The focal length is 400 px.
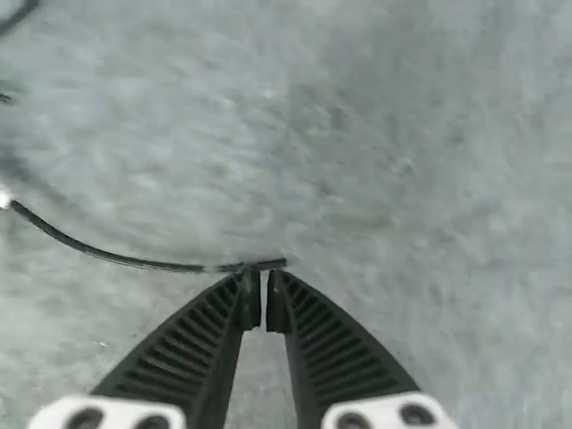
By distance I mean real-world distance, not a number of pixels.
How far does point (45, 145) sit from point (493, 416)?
25.4cm

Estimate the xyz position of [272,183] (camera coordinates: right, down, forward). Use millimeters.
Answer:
(-11, -15, 190)

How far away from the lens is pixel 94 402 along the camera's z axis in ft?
0.234

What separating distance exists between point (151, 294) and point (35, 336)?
0.061m

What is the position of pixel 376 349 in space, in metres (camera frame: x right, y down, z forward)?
(0.019, 0.031, 0.092)

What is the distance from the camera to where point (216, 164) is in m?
0.188

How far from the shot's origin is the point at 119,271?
193 millimetres

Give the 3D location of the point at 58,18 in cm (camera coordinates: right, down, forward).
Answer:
(-10.6, -8.8, 18.0)

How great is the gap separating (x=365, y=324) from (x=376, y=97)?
0.108 meters

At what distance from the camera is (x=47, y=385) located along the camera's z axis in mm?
200

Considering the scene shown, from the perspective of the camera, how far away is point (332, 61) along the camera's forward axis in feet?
0.603

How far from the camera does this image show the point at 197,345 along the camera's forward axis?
9.2 cm

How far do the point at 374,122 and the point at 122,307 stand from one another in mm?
148

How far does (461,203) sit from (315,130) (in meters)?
0.077

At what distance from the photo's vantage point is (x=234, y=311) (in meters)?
0.108

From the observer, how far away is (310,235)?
0.192m

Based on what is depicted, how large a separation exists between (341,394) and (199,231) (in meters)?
0.127

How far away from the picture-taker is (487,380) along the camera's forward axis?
202mm
